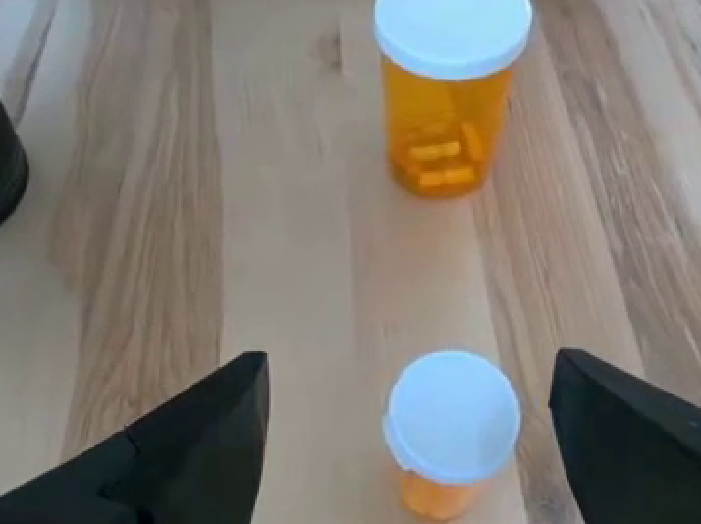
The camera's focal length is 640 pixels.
- left-right and up-down from the tool axis to the small orange medicine bottle near (x=452, y=4): right by 18 mm, up by 64 mm
- fingers to the small orange medicine bottle near (x=452, y=4) forward along the approach axis: 106 mm
